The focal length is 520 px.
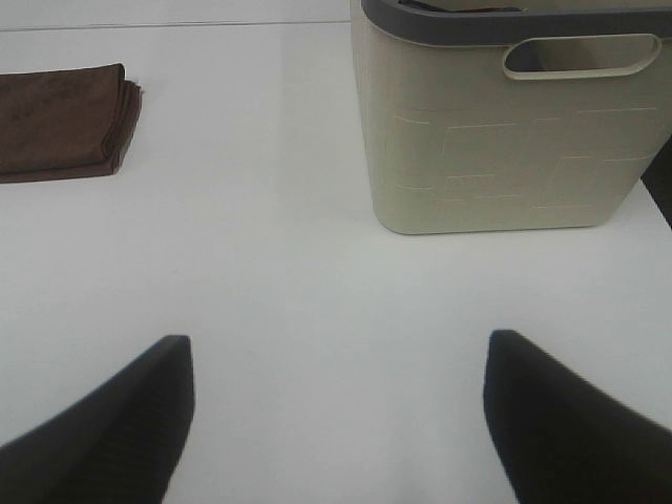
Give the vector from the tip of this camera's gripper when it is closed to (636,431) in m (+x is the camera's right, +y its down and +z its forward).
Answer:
(0.044, -0.002, -0.042)

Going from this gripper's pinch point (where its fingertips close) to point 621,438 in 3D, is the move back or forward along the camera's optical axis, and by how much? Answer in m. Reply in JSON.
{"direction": "back", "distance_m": 0.045}

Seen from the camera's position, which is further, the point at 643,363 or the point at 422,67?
the point at 643,363

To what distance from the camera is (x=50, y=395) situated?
0.375 meters

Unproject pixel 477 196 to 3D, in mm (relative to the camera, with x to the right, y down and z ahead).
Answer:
(114, -30, 427)

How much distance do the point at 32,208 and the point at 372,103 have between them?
33.3 cm

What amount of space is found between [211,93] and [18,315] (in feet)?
1.035

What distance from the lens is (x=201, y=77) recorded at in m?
0.631

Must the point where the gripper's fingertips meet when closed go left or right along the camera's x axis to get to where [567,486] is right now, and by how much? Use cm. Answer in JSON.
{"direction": "right", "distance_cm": 3.7}

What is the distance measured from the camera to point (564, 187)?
42.3 centimetres

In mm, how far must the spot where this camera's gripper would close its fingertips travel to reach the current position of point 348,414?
264

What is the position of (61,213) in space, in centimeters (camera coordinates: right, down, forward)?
(-25.3, -1.9, 48.7)

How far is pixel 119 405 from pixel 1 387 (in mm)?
366

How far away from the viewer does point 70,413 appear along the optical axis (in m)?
0.084

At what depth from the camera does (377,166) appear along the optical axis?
17.03 inches

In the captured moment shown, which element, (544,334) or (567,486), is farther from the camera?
(544,334)

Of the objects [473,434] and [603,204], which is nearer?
[473,434]

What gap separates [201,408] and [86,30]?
560 millimetres

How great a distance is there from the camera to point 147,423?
9.3 centimetres

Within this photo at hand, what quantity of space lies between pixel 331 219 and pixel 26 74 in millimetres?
397

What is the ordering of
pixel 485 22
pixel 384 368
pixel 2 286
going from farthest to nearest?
pixel 2 286, pixel 384 368, pixel 485 22

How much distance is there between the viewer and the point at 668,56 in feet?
1.058

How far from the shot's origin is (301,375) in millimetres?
385

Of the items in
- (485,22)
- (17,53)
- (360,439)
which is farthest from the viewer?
(17,53)

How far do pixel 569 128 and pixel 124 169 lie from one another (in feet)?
1.330

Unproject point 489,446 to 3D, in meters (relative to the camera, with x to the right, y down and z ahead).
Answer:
(0.102, 0.142, 0.353)

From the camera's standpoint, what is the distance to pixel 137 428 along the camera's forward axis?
0.291 feet
